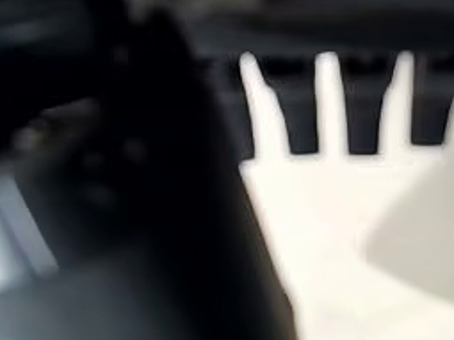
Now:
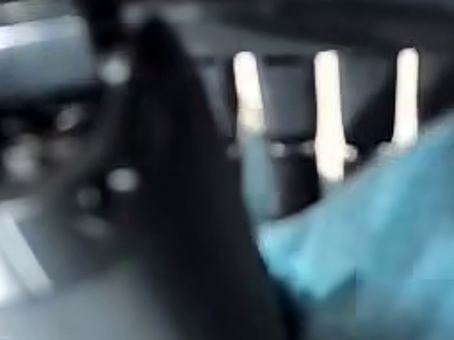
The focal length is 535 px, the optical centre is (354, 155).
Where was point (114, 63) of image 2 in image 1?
moved
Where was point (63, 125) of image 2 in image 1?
moved
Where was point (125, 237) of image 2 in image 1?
on the gripper
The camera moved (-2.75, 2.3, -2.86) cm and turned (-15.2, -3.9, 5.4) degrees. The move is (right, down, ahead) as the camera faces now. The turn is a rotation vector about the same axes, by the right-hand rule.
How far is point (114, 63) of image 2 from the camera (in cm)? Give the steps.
Match in image 1: it moved, so can't triangulate
Depth by eye ≈ 6.3 cm
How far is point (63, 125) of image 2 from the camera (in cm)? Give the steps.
Match in image 1: it moved, so can't triangulate
Depth by eye ≈ 6.4 cm
